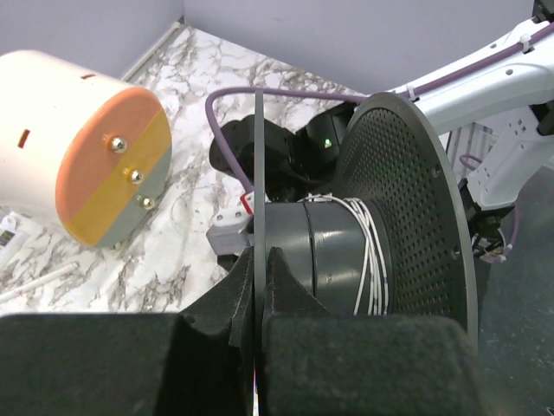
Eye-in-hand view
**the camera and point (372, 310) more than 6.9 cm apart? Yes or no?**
yes

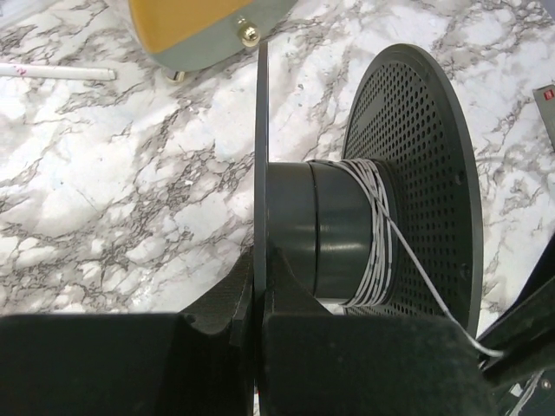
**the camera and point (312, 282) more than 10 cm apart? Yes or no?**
yes

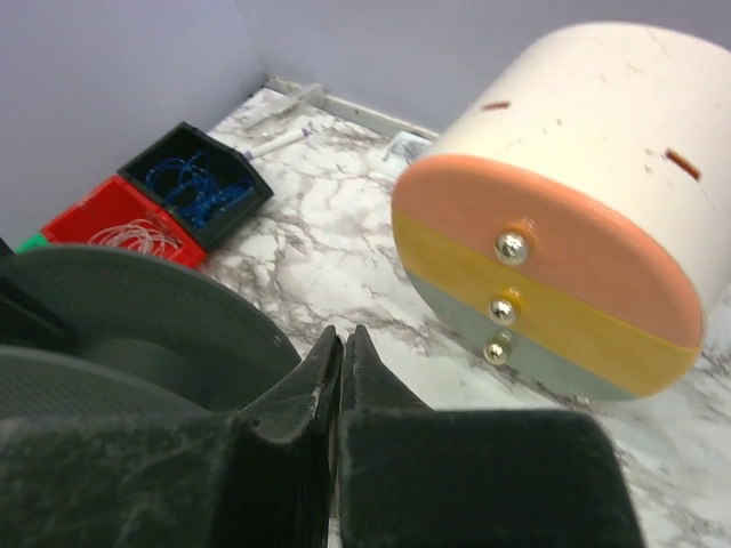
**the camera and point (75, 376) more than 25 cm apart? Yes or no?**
no

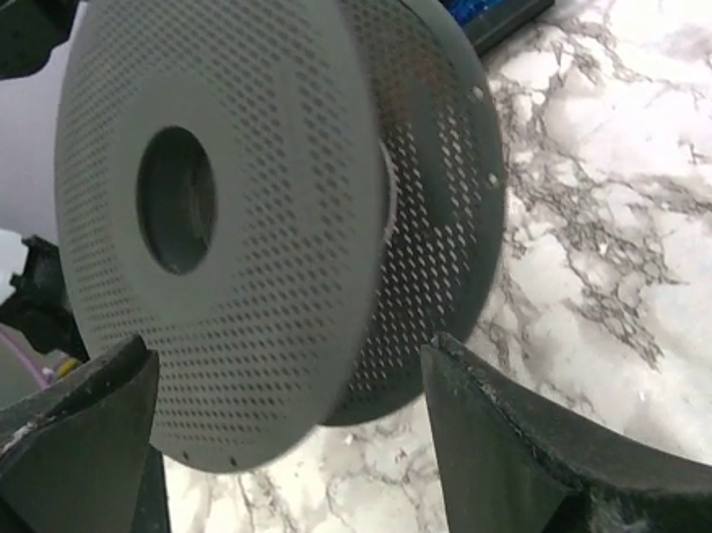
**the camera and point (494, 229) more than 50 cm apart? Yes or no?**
no

